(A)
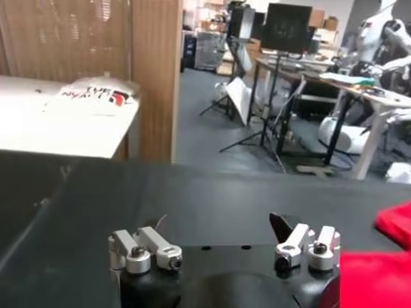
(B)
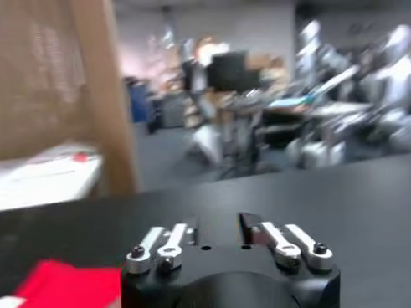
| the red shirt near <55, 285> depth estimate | 0.34 m |
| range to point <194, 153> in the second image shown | 4.06 m |
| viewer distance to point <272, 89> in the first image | 2.26 m |
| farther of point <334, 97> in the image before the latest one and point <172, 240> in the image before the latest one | point <334, 97> in the image before the latest one |
